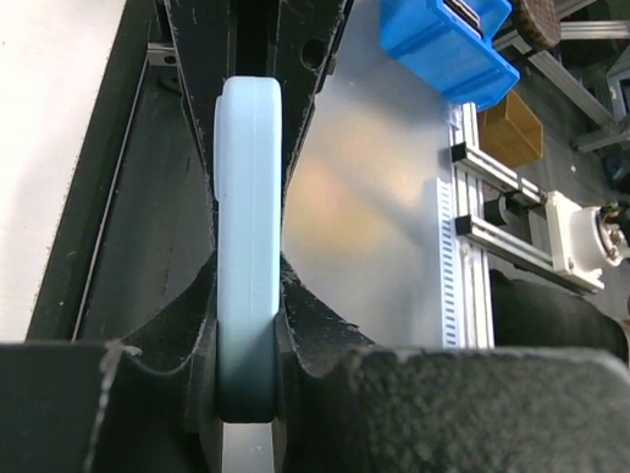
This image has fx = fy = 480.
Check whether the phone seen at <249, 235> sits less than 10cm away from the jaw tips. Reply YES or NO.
YES

